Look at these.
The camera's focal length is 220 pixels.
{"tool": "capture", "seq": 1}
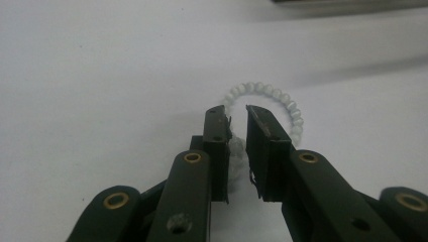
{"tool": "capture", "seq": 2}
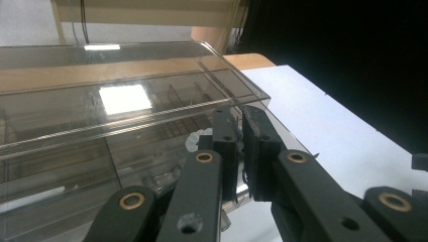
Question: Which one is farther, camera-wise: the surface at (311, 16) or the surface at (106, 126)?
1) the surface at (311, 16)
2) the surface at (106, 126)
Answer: 1)

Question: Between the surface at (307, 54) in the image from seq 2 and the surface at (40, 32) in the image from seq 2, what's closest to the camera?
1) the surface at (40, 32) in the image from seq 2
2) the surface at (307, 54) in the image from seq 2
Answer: 2)

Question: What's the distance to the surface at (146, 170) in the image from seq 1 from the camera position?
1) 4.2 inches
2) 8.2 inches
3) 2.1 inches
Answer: 1)

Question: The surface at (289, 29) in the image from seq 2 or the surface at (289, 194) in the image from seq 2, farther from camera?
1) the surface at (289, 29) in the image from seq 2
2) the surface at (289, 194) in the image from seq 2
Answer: 1)

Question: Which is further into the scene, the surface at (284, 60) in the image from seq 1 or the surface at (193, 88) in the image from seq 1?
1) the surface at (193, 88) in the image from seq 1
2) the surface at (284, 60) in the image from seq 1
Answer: 2)

